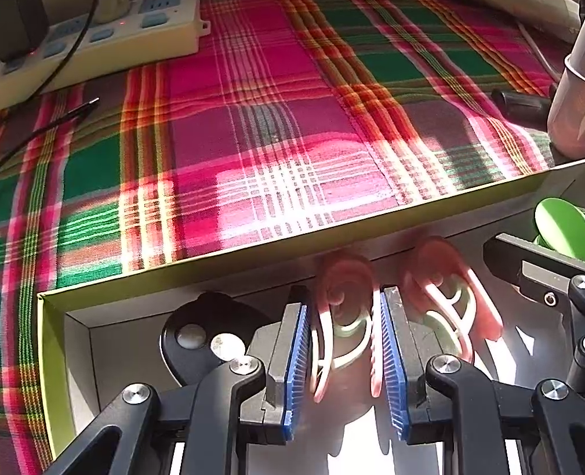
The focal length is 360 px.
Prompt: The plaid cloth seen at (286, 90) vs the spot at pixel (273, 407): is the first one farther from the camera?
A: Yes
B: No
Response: A

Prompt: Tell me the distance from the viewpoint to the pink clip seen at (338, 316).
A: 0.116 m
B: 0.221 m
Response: A

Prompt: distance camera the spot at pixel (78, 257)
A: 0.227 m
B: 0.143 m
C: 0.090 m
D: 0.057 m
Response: B

